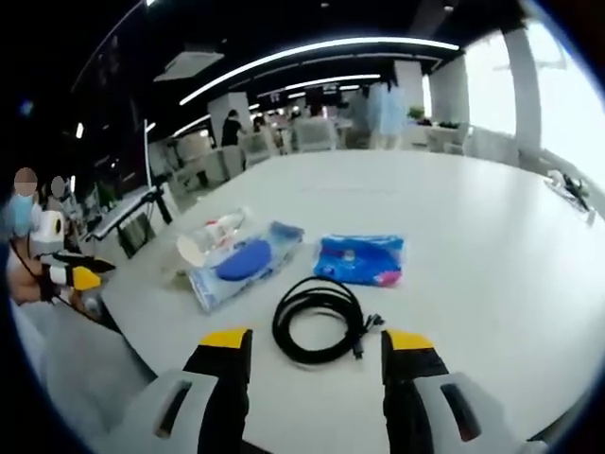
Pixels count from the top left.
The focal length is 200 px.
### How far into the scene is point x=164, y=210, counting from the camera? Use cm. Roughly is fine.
66 cm

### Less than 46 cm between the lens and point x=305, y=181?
no

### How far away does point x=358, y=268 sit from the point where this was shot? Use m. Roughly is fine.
0.28 m

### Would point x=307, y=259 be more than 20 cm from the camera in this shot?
yes

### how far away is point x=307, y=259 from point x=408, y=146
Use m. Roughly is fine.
3.37 m

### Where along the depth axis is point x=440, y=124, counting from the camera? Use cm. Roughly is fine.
261 cm

